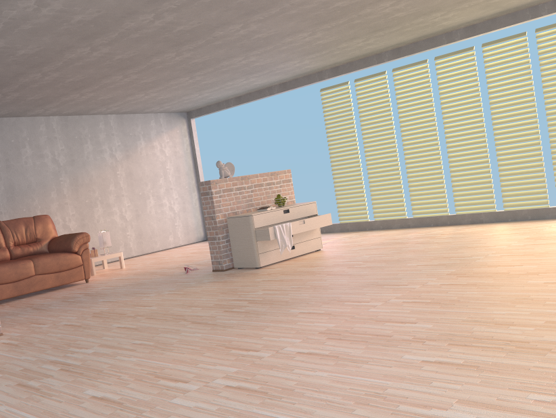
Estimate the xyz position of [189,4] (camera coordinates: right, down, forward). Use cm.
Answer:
(-73, -167, 489)

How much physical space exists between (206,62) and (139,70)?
2.66ft

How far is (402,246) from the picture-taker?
677 centimetres

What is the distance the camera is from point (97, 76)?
6999 mm

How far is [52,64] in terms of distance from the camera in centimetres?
612

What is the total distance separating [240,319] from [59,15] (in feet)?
8.97

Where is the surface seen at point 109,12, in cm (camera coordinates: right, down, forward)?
(-135, -157, 476)

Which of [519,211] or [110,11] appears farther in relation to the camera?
[519,211]

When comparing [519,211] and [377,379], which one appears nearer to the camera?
[377,379]

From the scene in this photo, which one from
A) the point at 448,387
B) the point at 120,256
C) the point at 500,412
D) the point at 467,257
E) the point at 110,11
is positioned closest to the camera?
the point at 500,412

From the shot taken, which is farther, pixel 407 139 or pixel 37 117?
pixel 37 117

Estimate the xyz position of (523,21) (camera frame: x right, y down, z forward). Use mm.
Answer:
(2860, -2188, 7109)

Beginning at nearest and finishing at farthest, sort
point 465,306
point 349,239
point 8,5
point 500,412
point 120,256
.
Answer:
point 500,412, point 465,306, point 8,5, point 349,239, point 120,256

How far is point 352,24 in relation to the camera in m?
6.45

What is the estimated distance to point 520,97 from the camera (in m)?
7.27

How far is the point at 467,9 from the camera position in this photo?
6.62m

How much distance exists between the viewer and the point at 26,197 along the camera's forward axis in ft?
29.3

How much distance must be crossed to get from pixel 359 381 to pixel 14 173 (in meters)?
7.59

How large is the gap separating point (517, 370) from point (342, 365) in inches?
31.4

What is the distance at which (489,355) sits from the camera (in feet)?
9.17

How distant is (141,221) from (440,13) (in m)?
6.09

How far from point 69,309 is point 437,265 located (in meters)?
3.49

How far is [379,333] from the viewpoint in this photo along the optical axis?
3411mm
